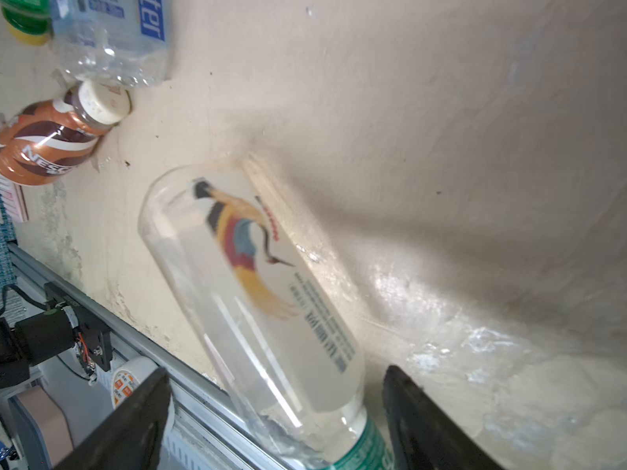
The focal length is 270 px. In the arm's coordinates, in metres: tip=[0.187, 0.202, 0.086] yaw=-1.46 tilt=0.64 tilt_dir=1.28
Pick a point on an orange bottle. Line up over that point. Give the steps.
Orange bottle: at (48, 138)
Going straight down, the gripper lands at: (345, 300)
Offset right in the image ~ -0.243 m
Offset up in the image ~ 0.092 m
Image right, in the arm's axes = (cos(yaw), sin(yaw)) = (cos(-1.46), sin(-1.46)) = (0.111, -0.994)
Image up, in the arm's axes = (-sin(yaw), cos(yaw)) = (0.994, 0.111)
Move = offset right * image right + offset up * image up = -0.243 * (0.111, -0.994) + 0.092 * (0.994, 0.111) = (0.064, 0.252) m
Target = tip + move = (0.187, 0.202) + (0.064, 0.252) = (0.251, 0.454) m
Length of the move = sqrt(0.064**2 + 0.252**2) = 0.260 m
Lined up to begin with (within 0.02 m)? 0.260 >= 0.02, so no
